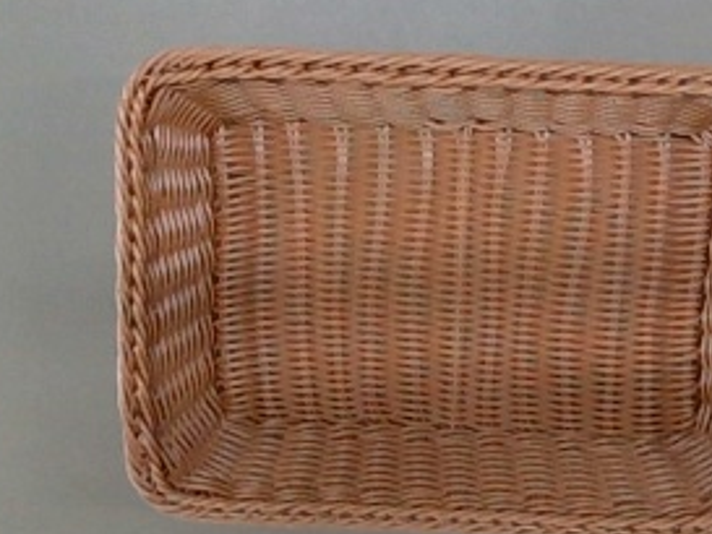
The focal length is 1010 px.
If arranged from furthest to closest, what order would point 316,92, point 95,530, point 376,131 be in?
point 95,530 > point 376,131 > point 316,92

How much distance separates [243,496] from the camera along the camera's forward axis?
0.541 metres

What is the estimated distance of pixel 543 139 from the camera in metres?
0.535

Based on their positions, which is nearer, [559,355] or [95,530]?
[559,355]

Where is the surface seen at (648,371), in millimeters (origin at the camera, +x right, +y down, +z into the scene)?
(163, 58, 557)

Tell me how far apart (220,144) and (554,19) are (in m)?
0.193

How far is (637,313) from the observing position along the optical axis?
0.551 metres

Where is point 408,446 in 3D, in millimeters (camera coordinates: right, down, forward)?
(30, 99, 567)

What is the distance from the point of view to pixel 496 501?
531 millimetres

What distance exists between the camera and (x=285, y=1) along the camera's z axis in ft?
1.778

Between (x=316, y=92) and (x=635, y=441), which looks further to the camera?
(x=635, y=441)

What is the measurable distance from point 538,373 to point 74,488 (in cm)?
27.9

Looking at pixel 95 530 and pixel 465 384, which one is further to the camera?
pixel 95 530

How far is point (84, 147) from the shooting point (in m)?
0.569

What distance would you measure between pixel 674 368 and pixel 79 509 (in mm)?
354

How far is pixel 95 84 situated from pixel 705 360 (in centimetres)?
36.9

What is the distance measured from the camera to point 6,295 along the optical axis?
0.592 metres

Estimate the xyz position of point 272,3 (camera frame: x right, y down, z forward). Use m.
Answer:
(-0.044, -0.143, 0.543)

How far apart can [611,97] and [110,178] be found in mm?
277

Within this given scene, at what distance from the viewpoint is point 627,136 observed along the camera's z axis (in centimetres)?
53.0

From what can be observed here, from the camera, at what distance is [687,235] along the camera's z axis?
0.540m

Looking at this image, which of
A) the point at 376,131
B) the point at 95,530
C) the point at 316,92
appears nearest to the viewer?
the point at 316,92

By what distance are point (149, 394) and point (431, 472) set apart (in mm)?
154
